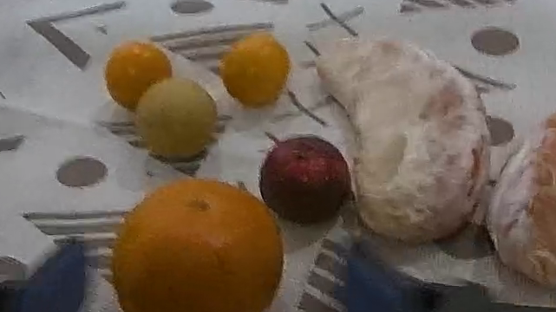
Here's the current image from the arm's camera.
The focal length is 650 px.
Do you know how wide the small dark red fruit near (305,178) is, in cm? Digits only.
2.6
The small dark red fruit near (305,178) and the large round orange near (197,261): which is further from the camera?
small dark red fruit
